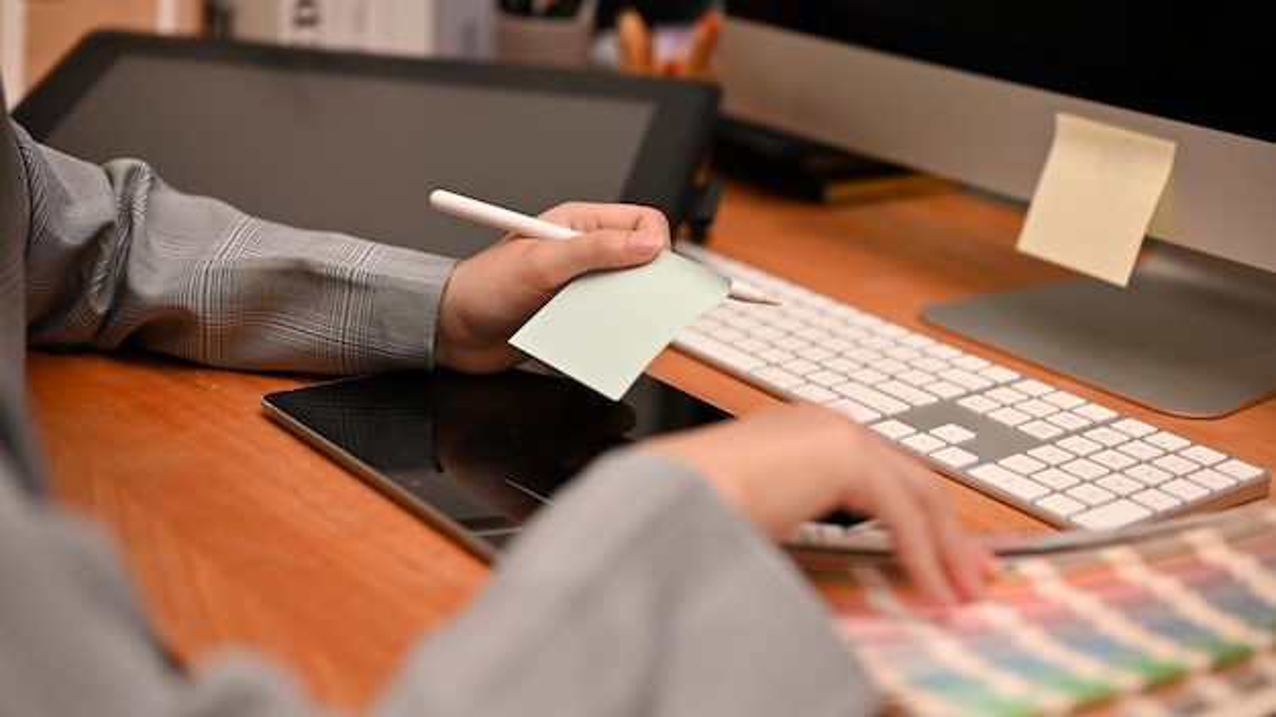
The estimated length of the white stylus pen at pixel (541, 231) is 168 mm.
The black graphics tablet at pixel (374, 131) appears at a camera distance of 1294 mm.
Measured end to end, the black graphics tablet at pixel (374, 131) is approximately 376 mm.
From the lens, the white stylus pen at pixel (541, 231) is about 1095 mm away.
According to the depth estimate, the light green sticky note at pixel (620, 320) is 1035 mm from the camera.
